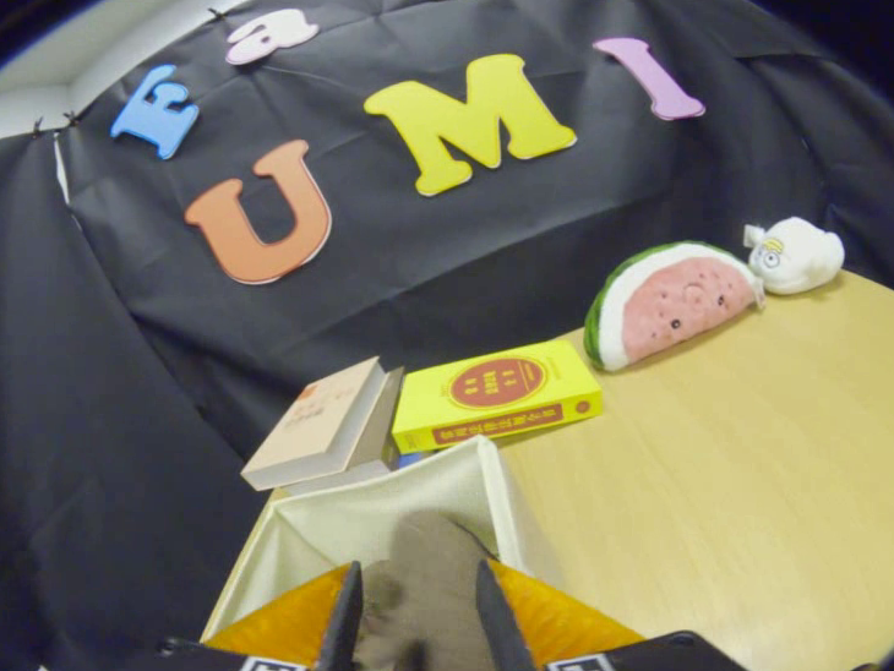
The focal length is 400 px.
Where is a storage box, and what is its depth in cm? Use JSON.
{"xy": [323, 529], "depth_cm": 28.4}
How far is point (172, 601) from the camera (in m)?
0.625
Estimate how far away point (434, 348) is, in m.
0.824
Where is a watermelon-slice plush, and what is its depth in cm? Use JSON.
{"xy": [682, 284], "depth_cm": 42.7}
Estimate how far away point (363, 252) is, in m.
0.740
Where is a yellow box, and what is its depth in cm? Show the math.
Location: (524, 388)
Edges: (394, 418), (591, 374)
Span in pixels = sqrt((591 - 394)**2 + (418 - 374)**2) = 202 px
Physical span ~ 25.9 cm
Depth = focal length * physical span / span in pixels = 400 * 25.9 / 202 = 51.3 cm
